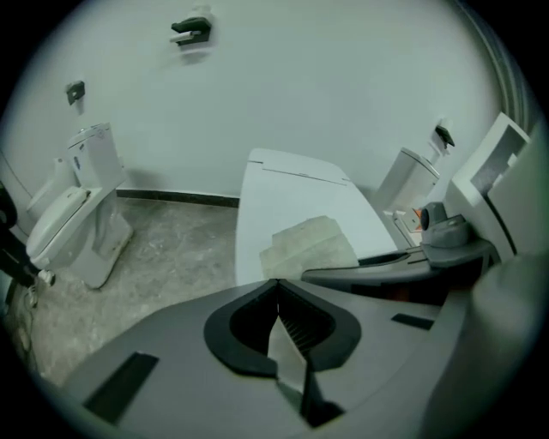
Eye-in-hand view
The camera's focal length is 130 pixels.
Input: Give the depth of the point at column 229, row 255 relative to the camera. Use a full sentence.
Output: Relative to the camera, the point at column 229, row 255 sits at a depth of 27.3 inches.
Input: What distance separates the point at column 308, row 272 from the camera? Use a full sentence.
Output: The distance between the lens and the point at column 308, row 272 is 4.1 inches.
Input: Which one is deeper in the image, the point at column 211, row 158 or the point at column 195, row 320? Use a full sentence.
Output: Of the point at column 195, row 320 and the point at column 211, row 158, the camera is farther from the point at column 211, row 158.
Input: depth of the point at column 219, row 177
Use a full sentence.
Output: The distance from the camera to the point at column 219, row 177 is 30.9 inches.
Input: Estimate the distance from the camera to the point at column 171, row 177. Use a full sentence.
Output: The camera sees the point at column 171, row 177 at a depth of 29.5 inches.
